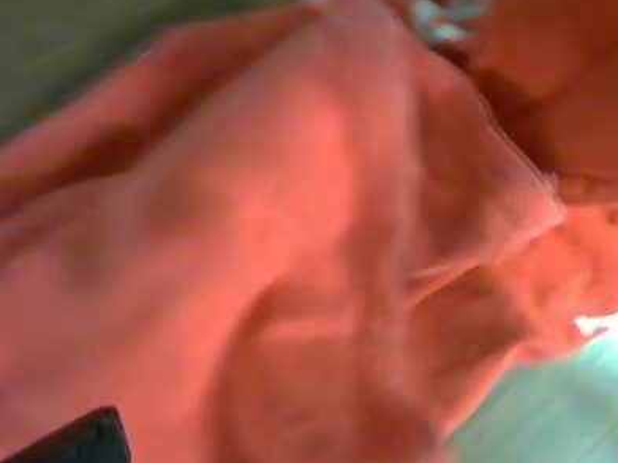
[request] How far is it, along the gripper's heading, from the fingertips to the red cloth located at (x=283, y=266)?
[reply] 7.6 centimeters
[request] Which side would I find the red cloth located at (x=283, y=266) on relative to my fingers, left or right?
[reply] Left
